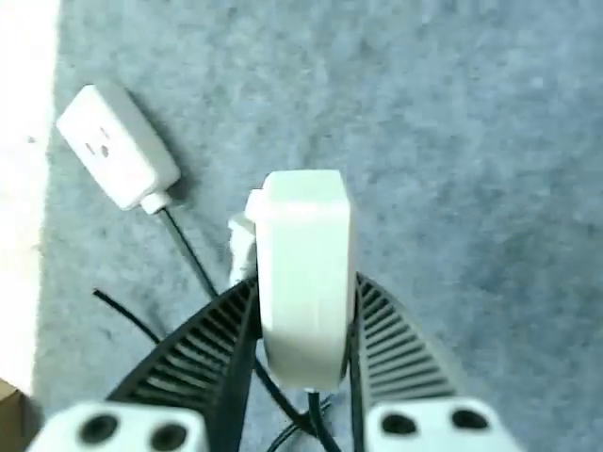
Straight-line distance, the white outlet socket near [118, 145] to the white corded block near [301, 255]: 11.6 centimetres.
The white outlet socket near [118, 145] lies at roughly 17.8 centimetres from the camera.
From the lens, the white corded block near [301, 255] is about 10.0 centimetres away.
Of pixel [217, 326] and pixel [456, 51], the more distant from the viewpoint is pixel [456, 51].
